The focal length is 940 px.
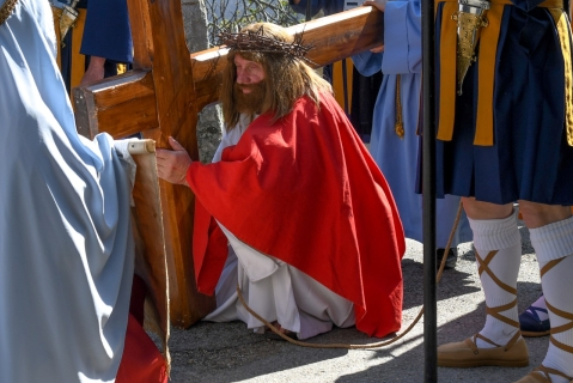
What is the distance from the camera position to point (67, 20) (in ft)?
15.0

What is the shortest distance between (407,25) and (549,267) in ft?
5.42

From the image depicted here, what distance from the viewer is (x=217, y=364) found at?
12.0 ft

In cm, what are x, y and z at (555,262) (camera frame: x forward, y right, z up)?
(299, 85, -22)

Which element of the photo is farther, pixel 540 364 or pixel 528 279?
pixel 528 279

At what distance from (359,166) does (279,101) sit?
1.52 ft

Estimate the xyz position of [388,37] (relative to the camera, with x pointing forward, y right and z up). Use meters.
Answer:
(4.39, 0.47, 0.71)

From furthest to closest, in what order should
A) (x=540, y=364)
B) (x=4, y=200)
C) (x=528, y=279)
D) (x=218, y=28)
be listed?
(x=218, y=28), (x=528, y=279), (x=540, y=364), (x=4, y=200)

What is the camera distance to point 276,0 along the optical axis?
26.4 ft

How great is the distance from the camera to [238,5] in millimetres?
7625

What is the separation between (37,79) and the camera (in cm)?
284

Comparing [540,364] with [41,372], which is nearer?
[41,372]

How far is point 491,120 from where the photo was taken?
3.01m

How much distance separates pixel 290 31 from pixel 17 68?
56.8 inches

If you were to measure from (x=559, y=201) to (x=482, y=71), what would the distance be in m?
0.48

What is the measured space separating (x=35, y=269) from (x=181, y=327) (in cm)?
134

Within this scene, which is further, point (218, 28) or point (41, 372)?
point (218, 28)

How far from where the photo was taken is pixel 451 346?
3.42m

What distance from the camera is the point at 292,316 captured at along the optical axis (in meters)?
3.89

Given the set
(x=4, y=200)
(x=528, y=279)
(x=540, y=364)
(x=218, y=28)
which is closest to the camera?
(x=4, y=200)

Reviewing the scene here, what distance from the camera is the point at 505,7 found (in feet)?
9.80

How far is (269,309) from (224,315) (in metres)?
0.27

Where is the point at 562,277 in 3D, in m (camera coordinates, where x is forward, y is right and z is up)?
(2.99, 0.87, -0.27)
